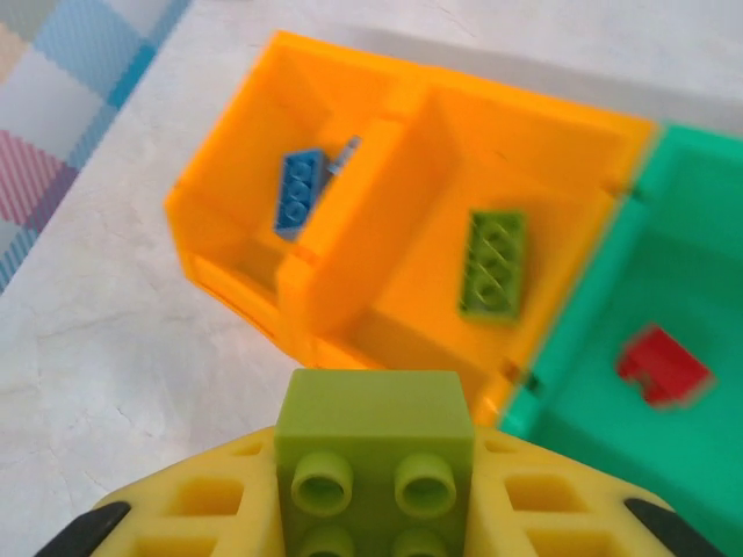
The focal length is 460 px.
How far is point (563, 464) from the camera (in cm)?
7.2
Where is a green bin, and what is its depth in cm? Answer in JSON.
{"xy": [697, 267], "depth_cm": 23.3}
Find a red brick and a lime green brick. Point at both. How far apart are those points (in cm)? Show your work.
Red brick: at (662, 366), depth ≈ 20.0 cm
Lime green brick: at (374, 406), depth ≈ 7.8 cm
Offset across the image ≈ 13.1 cm
Depth offset = 20.0 - 7.8 = 12.2 cm
Total distance = sqrt(offset across the image^2 + depth offset^2) = sqrt(13.1^2 + 12.2^2) = 17.9 cm
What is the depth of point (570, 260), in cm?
18.7
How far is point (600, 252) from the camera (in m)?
0.183
